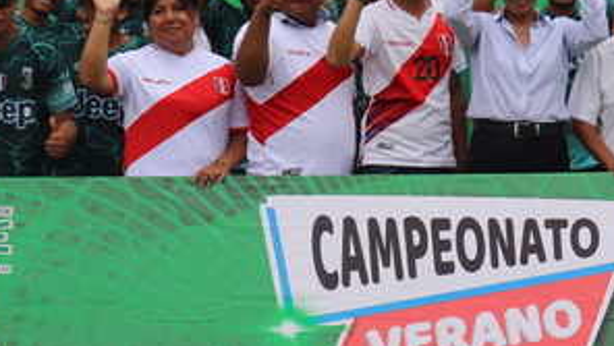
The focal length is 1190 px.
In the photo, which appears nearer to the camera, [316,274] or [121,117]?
[316,274]

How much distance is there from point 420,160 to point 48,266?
1502mm

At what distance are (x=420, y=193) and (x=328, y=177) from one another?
1.07ft

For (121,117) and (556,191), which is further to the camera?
(121,117)

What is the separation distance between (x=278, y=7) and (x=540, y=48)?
3.55ft

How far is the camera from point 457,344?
4.11 meters

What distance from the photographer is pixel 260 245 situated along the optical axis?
419cm

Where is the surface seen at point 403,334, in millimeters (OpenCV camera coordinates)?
(336, 564, 4122)

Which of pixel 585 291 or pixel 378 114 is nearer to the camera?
pixel 585 291

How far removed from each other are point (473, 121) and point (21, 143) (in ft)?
5.96

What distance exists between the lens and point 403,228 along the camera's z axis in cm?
416

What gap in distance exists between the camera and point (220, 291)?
4188mm

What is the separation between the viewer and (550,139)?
4.73m

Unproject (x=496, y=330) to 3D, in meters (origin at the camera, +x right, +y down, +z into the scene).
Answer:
(0.66, 0.55, 4.10)

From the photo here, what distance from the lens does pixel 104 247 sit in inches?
167

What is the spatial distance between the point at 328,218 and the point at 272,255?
0.24m

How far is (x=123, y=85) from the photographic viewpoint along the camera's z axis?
460cm

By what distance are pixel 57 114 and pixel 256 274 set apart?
118cm

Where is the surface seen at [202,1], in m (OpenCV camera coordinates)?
(-0.48, -0.79, 5.55)

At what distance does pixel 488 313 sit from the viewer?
410cm

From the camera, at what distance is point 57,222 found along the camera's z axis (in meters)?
4.25
